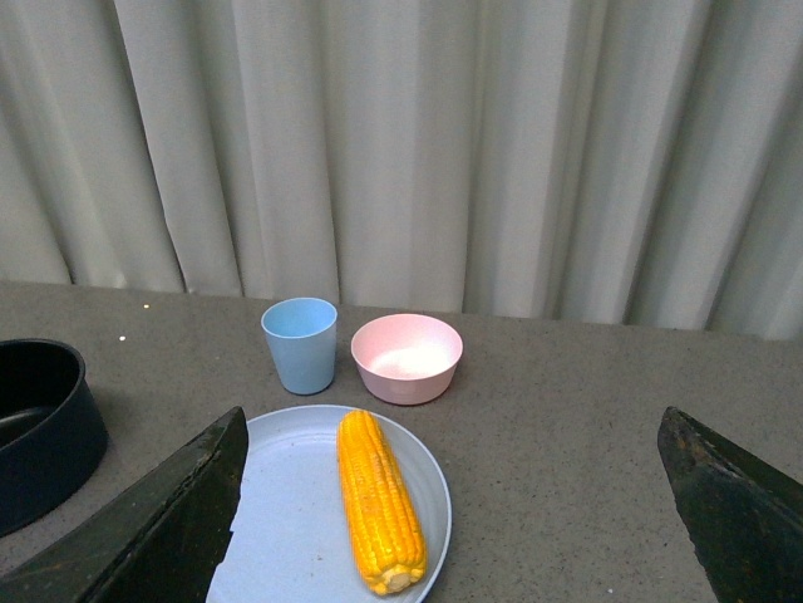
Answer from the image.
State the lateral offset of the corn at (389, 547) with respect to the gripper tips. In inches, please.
left by 0.7
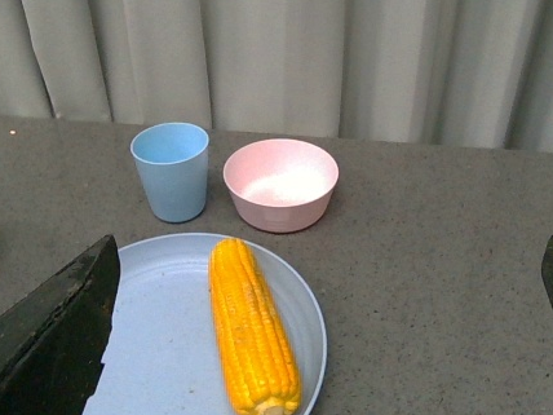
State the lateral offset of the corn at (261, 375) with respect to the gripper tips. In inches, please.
left by 0.8
